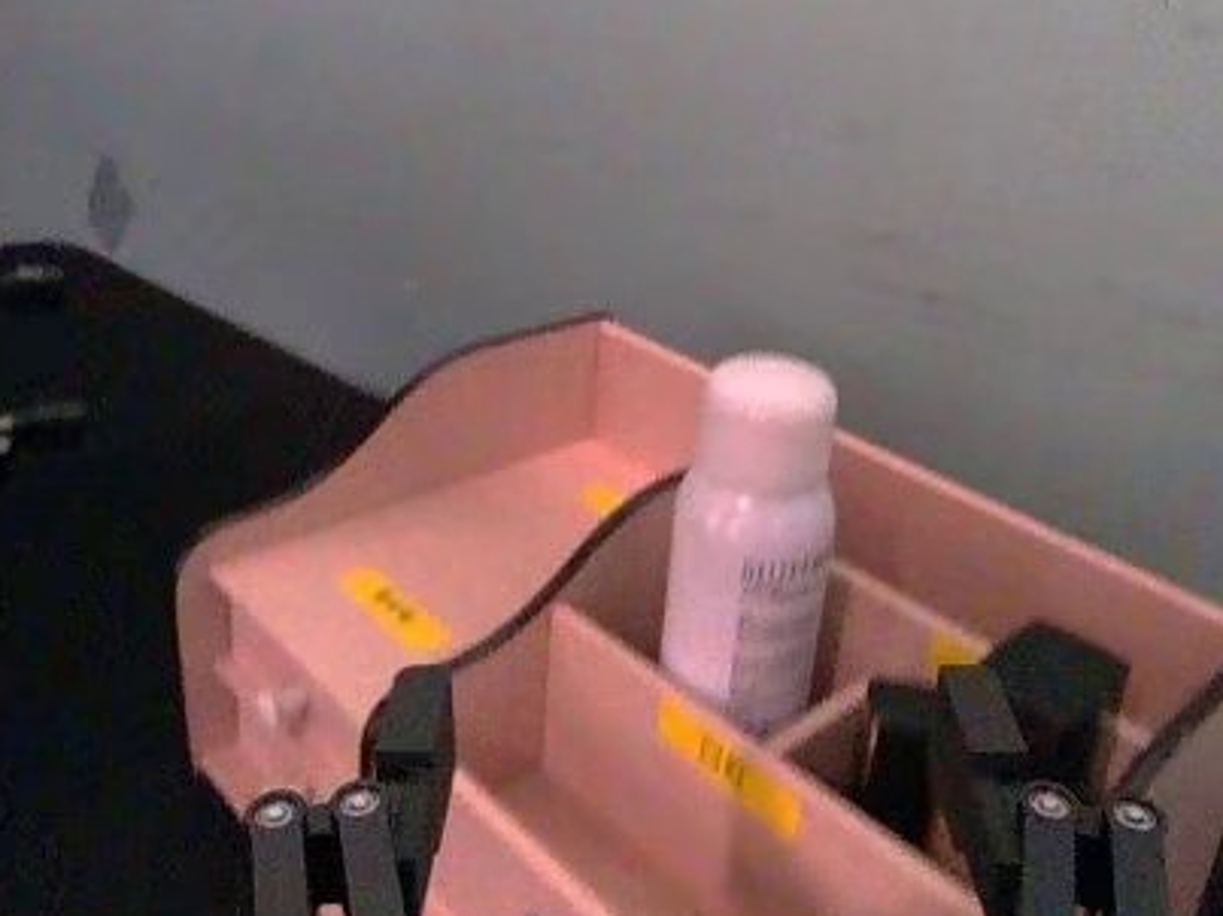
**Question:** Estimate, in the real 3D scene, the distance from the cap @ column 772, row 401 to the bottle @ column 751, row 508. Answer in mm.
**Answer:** Around 29 millimeters.

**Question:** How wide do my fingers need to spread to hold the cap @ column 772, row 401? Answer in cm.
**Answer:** I'd estimate 3.4 centimeters.

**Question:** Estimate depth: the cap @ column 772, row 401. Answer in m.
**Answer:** Around 0.303 meters.

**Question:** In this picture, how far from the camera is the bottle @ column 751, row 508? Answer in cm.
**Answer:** Roughly 31.0 centimeters.

